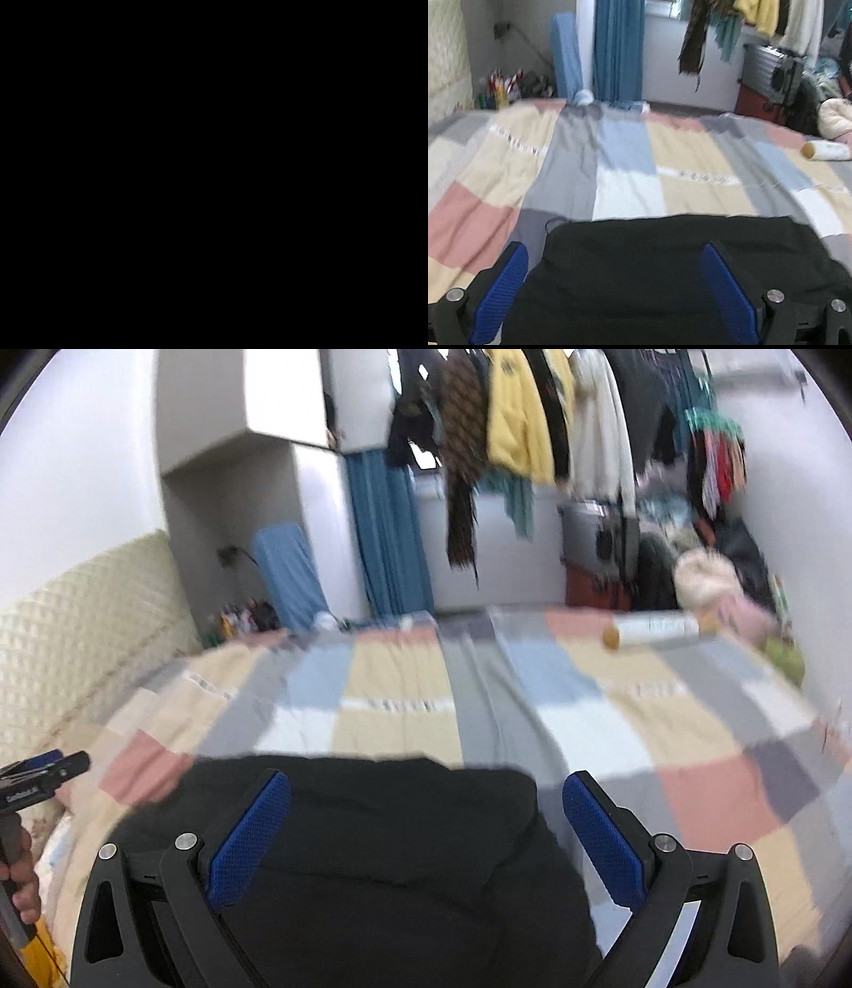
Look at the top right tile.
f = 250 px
**Question:** If I'm looking through this camera, how far away is pixel [550, 344]?
A) 0.321 meters
B) 0.190 meters
**Answer:** B

**Question:** What depth does the camera see pixel [765, 201] at?
A) 0.242 meters
B) 0.594 meters
C) 0.155 meters
D) 0.379 meters
**Answer:** B

**Question:** Which is nearer in depth, the black garment at [658, 274] or the blue curtain at [617, 35]?
A) the blue curtain
B) the black garment
**Answer:** B

**Question:** What depth would a depth sensor at the camera report for pixel [686, 104]?
A) 7.757 meters
B) 4.263 meters
C) 1.287 meters
D) 2.342 meters
**Answer:** D

**Question:** Estimate how far the black garment at [658, 274] lies from the patchwork bedspread at [625, 161] in the physical scene.
A) 0.250 meters
B) 0.419 meters
**Answer:** B

